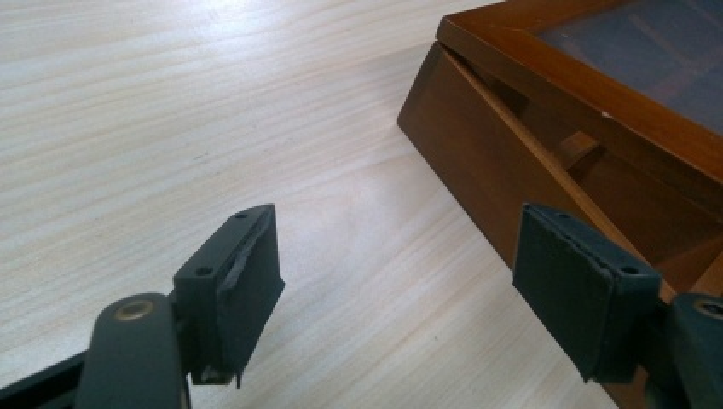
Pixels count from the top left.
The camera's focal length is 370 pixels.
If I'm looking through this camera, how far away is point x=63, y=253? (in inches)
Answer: 5.1in
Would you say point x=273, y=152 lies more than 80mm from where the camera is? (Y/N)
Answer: Y
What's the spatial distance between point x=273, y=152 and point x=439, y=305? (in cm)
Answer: 9.9cm
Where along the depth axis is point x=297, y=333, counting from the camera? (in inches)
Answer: 5.4in
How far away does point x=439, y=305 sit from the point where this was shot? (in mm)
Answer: 154mm
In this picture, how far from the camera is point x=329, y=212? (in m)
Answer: 0.162m
